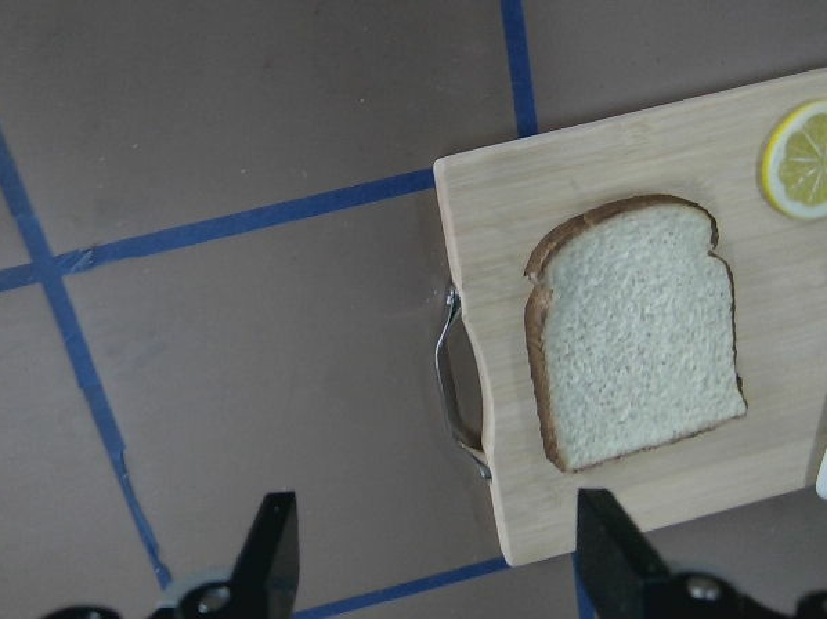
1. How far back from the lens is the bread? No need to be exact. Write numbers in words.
three hundred sixteen millimetres
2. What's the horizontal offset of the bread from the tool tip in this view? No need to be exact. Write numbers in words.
one hundred eight millimetres right
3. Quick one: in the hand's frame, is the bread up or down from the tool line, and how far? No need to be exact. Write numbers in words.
thirty-seven millimetres up
